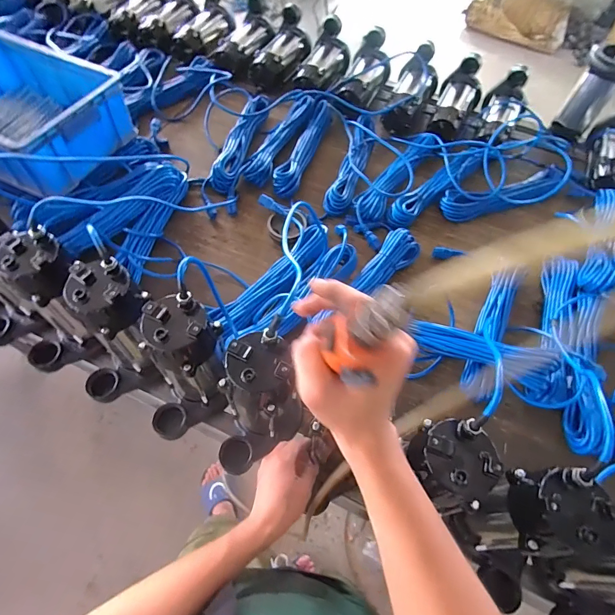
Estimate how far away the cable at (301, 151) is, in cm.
100.1
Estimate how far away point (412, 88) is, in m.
1.03
